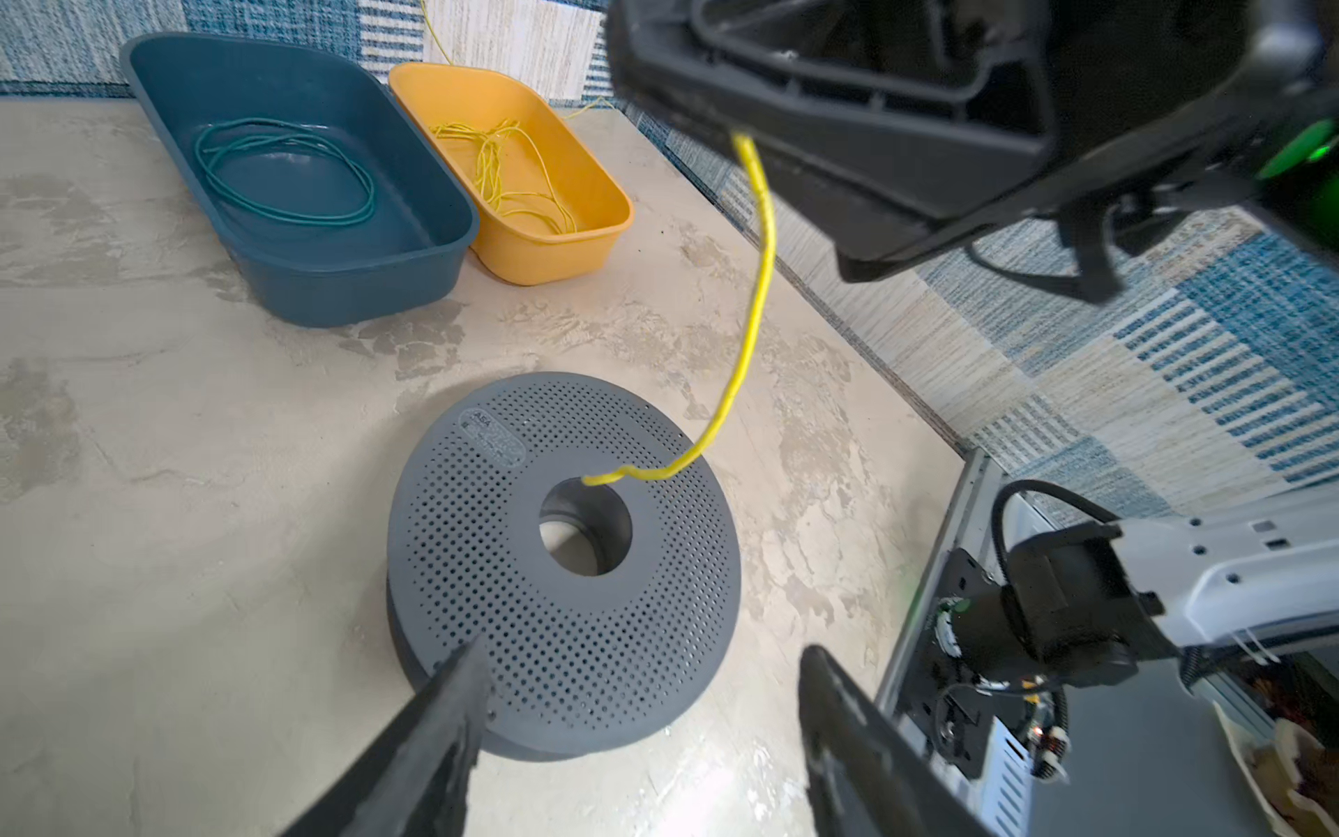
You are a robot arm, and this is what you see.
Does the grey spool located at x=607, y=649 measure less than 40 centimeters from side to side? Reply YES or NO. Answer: YES
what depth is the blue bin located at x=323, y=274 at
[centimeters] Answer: 28.7 centimeters
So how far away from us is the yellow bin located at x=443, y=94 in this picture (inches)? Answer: 19.3 inches
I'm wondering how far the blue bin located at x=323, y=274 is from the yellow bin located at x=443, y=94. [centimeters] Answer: 30.7 centimeters
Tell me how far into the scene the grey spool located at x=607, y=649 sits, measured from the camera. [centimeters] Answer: 23.1 centimeters
